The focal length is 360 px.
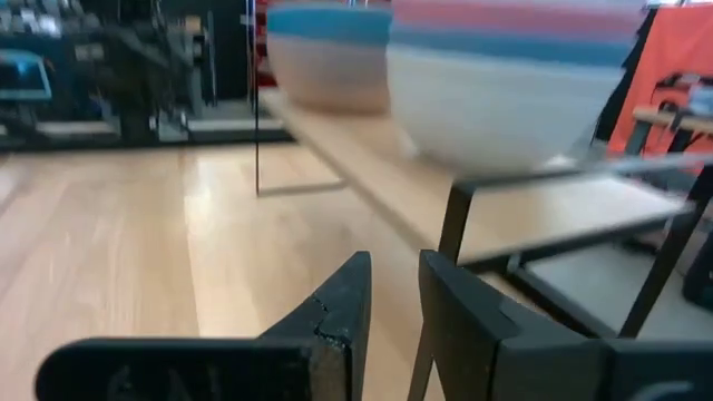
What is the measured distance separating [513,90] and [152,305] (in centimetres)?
31.6

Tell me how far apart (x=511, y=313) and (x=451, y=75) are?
0.16 meters

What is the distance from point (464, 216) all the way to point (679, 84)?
2905 millimetres

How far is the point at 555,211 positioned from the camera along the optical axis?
0.655 feet

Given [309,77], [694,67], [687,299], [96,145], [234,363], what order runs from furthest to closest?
[694,67] → [687,299] → [96,145] → [309,77] → [234,363]

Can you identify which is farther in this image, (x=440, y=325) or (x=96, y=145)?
(x=96, y=145)

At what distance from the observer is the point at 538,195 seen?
0.22 metres

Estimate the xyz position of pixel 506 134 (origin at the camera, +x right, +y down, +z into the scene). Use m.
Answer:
(0.086, -0.040, 0.208)

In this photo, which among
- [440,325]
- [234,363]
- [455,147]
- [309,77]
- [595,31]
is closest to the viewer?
[234,363]

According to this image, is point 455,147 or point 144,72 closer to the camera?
point 455,147

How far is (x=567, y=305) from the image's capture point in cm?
34.6

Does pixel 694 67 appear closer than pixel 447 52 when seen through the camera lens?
No

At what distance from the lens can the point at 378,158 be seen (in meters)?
0.25

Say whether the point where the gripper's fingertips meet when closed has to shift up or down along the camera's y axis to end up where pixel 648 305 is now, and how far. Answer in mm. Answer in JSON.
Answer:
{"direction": "down", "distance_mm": 53}

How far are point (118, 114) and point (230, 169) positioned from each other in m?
0.22

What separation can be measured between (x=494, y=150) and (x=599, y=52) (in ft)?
0.23

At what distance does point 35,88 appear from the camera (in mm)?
2107

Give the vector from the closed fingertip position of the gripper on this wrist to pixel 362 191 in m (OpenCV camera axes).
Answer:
(-0.008, -0.026, 0.103)

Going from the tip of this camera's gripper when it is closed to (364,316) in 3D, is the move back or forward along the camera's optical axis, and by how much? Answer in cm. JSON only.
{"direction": "back", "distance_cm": 3.0}

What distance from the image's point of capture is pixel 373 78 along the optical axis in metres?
0.35

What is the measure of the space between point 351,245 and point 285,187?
0.18 metres

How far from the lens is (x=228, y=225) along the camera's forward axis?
1.432ft

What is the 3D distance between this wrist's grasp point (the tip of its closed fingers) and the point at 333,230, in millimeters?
347

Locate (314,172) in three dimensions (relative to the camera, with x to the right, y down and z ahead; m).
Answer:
(-0.075, -0.054, 0.628)

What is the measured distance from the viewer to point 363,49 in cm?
32.7

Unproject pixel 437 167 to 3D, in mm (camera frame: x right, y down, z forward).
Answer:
(55, -24, 248)

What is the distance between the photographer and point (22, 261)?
0.34m
